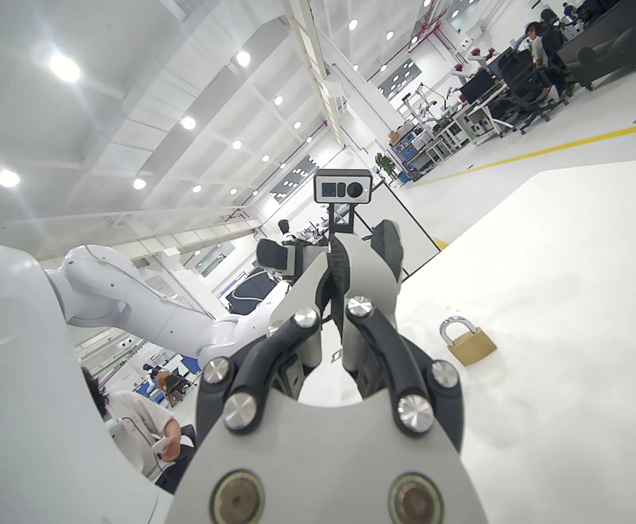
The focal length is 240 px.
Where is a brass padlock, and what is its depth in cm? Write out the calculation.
Pixel: (469, 348)
Endpoints: (450, 351), (478, 327)
Apparent size = sqrt((478 - 450)^2 + (351 - 327)^2) = 37 px
True size ≈ 4.3 cm
Distance = focal length * true size / apparent size = 240 * 4.3 / 37 = 27.9 cm
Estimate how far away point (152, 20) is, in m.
2.148
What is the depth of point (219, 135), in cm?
426.0
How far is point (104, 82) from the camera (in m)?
2.294
